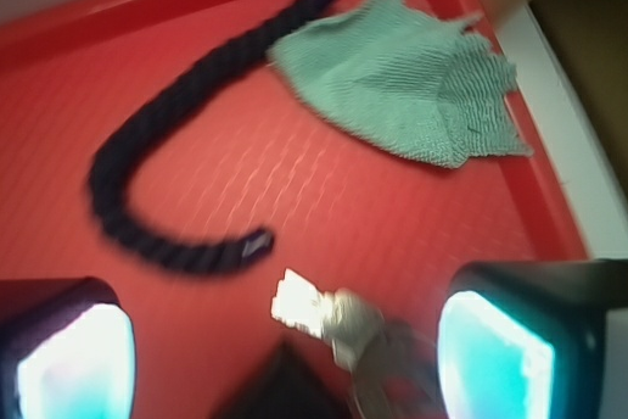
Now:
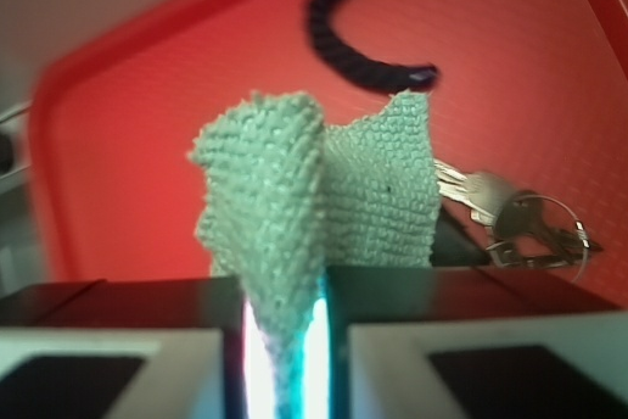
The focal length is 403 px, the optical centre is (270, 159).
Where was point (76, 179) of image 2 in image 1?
out of view
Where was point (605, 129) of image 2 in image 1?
[486, 248]
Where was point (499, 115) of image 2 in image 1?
[373, 227]
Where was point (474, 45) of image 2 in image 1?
[348, 143]
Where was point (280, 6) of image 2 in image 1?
[124, 70]
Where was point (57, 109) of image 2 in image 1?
out of view
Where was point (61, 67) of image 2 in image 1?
out of view
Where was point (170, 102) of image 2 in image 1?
out of view
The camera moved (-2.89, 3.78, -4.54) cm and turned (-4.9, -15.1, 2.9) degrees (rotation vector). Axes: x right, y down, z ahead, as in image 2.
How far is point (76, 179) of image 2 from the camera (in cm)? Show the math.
In image 1: out of view, so can't triangulate
Depth ≈ 29.4 cm
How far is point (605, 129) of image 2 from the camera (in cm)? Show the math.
In image 1: (486, 248)
Lens distortion: too large to triangulate
Depth ≈ 20.5 cm
